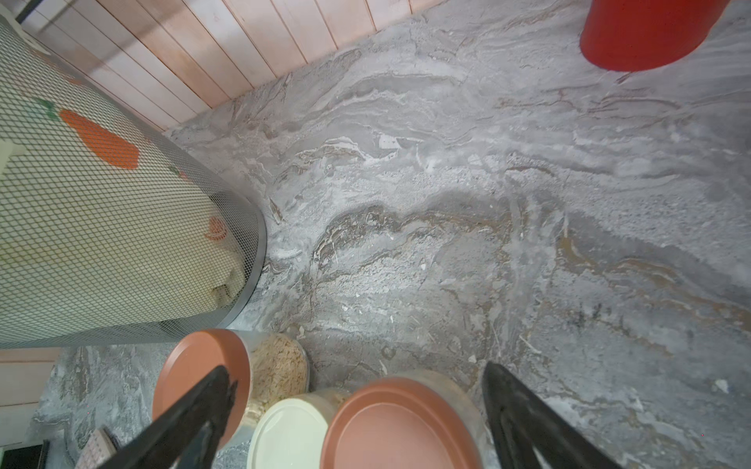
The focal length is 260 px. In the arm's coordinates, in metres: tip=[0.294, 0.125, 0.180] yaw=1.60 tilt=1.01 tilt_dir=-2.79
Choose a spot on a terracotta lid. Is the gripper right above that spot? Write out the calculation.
Terracotta lid: pixel (394, 427)
Spot straight below the gripper: (415, 378)
Gap right in the picture ≈ -0.011 m
Gap up in the picture ≈ -0.022 m
Picture right, in the arm's axes = (cos(yaw), sin(yaw)) = (cos(1.60), sin(1.60)) = (-0.029, 1.000)
Picture up, in the arm's axes = (-sin(yaw), cos(yaw)) = (-1.000, -0.029)
Move = gap right × picture right + gap up × picture up = -0.011 × (-0.029, 1.000) + (-0.022) × (-1.000, -0.029) = (0.022, -0.010) m
New position = tip + move = (0.294, 0.125) + (0.022, -0.010) = (0.316, 0.115) m
Distance to move = √(0.022² + (-0.010)²) = 0.024 m
Lined up (within 0.02 m)? 0.024 ≥ 0.02, so no
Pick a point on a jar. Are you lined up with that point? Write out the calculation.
Jar: pixel (264, 360)
Spot straight below the gripper: (415, 378)
Gap right in the picture ≈ -0.149 m
Gap up in the picture ≈ 0.010 m
Picture right, in the arm's axes = (cos(yaw), sin(yaw)) = (cos(1.60), sin(1.60)) = (-0.029, 1.000)
Picture up, in the arm's axes = (-sin(yaw), cos(yaw)) = (-1.000, -0.029)
Move = gap right × picture right + gap up × picture up = -0.149 × (-0.029, 1.000) + 0.010 × (-1.000, -0.029) = (-0.006, -0.149) m
New position = tip + move = (0.294, 0.125) + (-0.006, -0.149) = (0.288, -0.024) m
Distance to move = √((-0.006)² + (-0.149)²) = 0.149 m
Lined up (within 0.02 m)? 0.149 ≥ 0.02, so no
